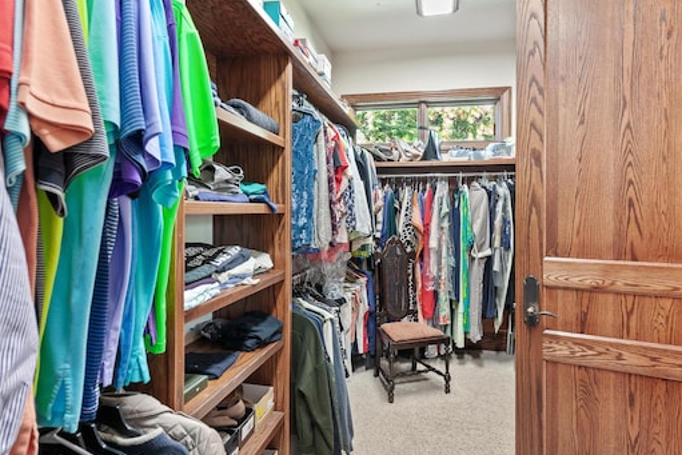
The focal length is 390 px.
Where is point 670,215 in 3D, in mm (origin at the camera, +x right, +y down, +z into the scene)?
(1143, -42, 1294)

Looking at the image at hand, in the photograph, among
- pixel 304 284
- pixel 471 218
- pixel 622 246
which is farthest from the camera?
pixel 471 218

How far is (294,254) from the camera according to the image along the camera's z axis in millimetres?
2270

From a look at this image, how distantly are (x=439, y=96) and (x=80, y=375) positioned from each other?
3.61 meters

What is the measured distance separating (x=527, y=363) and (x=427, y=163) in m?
2.08

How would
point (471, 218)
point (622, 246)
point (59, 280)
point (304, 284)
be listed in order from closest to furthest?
1. point (59, 280)
2. point (622, 246)
3. point (304, 284)
4. point (471, 218)

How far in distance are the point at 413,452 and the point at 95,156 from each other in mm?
2078

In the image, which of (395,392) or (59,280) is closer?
(59,280)

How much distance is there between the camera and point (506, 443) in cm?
208

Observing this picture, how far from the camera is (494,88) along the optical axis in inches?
138

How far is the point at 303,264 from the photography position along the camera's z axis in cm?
252

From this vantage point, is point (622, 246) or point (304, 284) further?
point (304, 284)

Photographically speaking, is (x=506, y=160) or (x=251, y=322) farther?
(x=506, y=160)

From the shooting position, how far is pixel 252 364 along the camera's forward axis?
1453 millimetres

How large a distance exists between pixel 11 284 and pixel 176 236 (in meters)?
0.53

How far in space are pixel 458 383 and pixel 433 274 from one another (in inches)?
33.6

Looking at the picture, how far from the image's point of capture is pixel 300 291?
94.4 inches

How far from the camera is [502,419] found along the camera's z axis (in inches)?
91.7

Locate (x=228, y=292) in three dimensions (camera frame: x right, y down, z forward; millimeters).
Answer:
(-369, 217, 1321)

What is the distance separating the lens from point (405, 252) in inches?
126

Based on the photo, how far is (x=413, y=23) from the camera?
317cm

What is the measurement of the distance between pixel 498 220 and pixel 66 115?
10.1 feet

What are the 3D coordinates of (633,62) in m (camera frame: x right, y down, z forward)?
(1.04, -0.59, 1.34)
